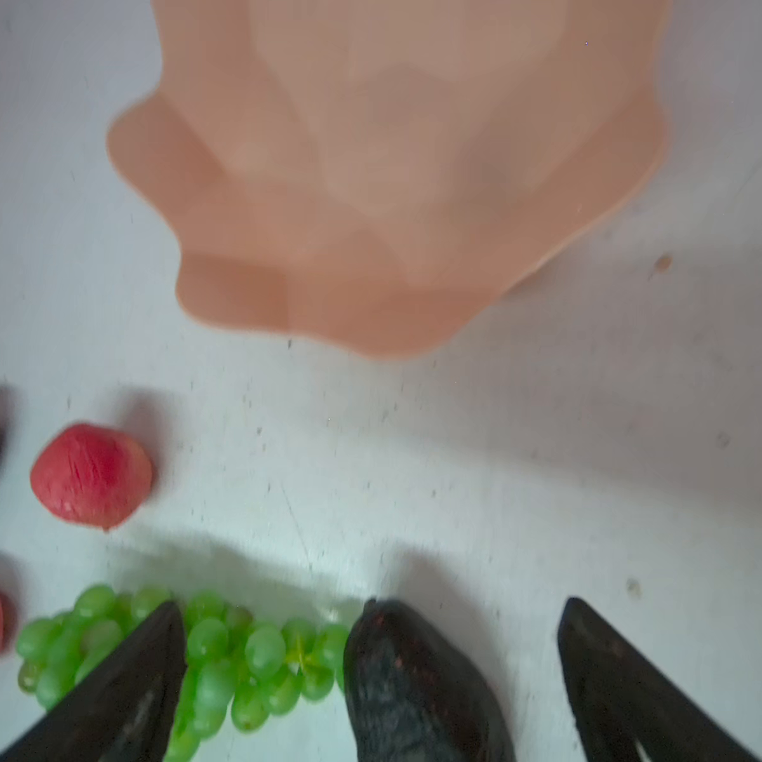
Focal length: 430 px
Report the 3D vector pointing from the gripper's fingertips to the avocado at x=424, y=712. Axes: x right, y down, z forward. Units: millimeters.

(22, 66, 63)

